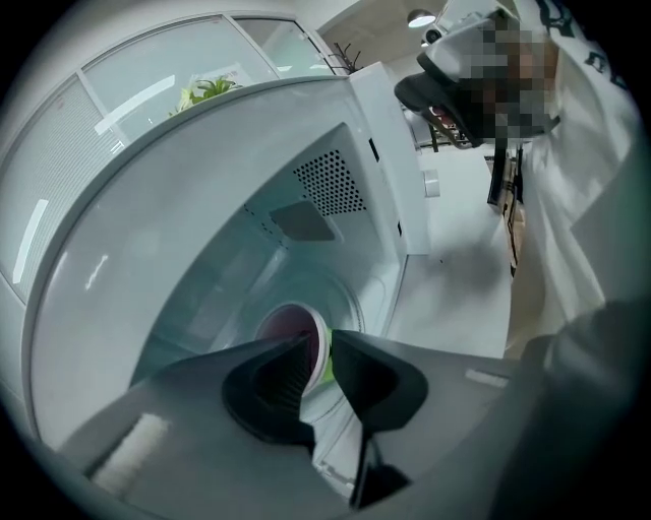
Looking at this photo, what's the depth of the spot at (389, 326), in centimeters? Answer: ~20 cm.
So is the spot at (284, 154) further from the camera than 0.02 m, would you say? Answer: Yes.
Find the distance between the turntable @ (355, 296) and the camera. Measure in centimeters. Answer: ~21 cm.
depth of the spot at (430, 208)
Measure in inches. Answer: ~11 in.
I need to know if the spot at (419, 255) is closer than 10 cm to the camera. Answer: No.
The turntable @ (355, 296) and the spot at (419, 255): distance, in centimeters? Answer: ~14 cm.
